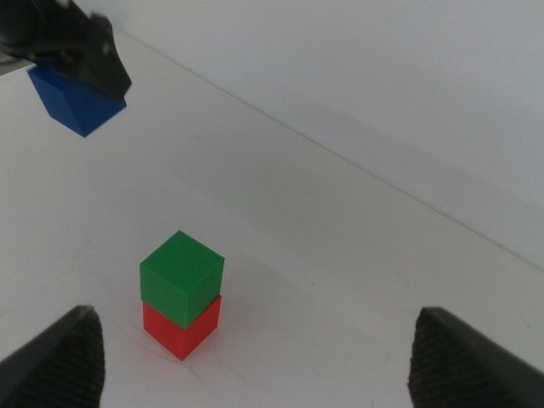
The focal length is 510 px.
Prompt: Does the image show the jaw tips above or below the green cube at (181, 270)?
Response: below

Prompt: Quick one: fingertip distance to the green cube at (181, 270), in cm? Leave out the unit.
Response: 30.1

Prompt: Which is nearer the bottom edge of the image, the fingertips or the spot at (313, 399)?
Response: the spot at (313, 399)

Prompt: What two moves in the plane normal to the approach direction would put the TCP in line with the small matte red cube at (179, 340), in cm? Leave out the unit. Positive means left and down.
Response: [+5.6, +20.4]

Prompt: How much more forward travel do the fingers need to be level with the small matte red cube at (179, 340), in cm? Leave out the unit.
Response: 28.8

